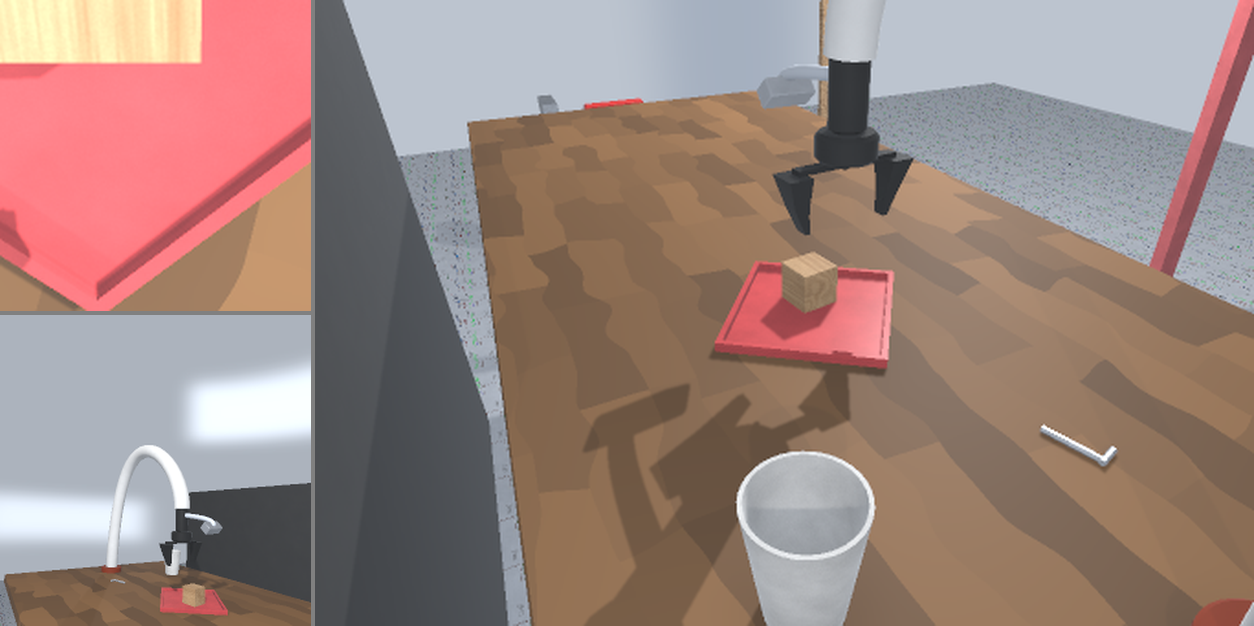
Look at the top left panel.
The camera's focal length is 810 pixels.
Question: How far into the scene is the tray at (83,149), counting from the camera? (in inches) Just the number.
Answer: 10.4

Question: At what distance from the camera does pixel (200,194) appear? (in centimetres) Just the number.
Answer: 27.2

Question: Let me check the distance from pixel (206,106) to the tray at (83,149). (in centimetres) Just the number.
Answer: 4.3

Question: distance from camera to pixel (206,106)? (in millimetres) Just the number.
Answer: 252

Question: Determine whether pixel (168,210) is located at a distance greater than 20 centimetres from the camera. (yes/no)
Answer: yes

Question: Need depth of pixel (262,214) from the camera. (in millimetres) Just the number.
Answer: 280

